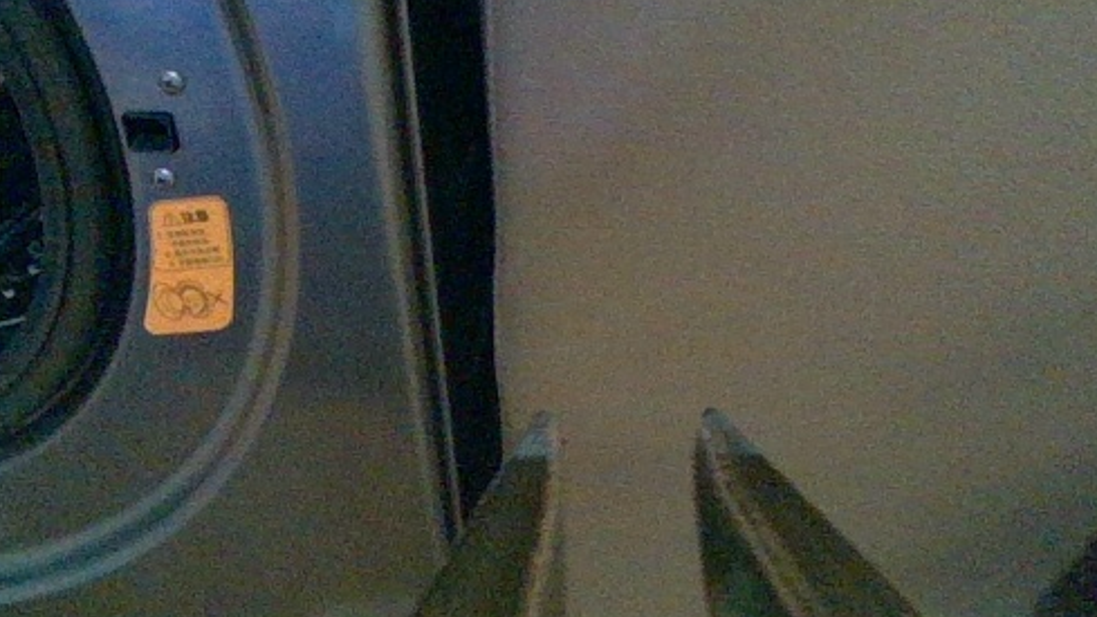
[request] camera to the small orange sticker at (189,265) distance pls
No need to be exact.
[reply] Measured from the camera, the small orange sticker at (189,265) is 35 cm away.
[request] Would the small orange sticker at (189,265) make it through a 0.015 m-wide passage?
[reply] No
